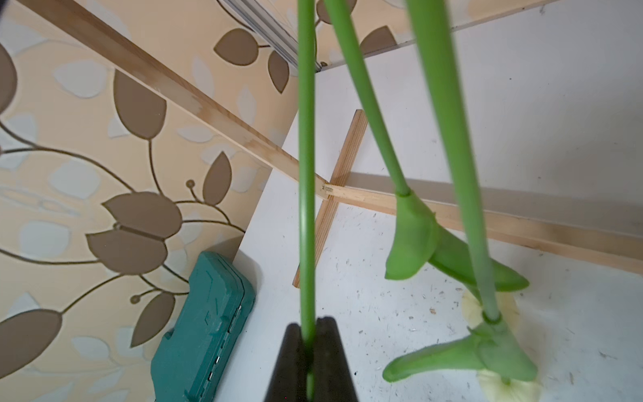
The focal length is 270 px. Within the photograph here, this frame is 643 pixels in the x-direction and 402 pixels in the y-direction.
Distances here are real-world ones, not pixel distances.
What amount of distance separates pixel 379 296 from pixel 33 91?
1.859ft

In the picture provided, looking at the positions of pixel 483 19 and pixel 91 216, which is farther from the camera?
pixel 91 216

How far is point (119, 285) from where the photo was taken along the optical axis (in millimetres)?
503

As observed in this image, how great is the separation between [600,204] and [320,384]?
26.5 cm

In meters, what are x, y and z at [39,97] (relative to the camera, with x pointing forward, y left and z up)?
(0.382, 0.433, 0.147)

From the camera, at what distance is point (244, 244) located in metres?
0.571

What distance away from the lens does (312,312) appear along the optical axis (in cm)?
8.3

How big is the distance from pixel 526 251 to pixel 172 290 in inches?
23.74

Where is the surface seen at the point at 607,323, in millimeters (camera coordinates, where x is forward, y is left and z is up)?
(201, -194, -77)

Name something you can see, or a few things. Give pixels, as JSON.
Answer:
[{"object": "flowers", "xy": [307, 156]}]

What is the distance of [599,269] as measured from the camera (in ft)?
0.693

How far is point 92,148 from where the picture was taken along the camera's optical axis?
435 mm

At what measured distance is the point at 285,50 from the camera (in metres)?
0.596

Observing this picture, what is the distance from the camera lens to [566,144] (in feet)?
0.820

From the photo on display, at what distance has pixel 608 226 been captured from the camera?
21.6 centimetres

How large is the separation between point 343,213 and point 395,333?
0.162m

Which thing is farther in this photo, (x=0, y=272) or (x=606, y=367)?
(x=0, y=272)

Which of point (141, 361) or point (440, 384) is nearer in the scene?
point (440, 384)
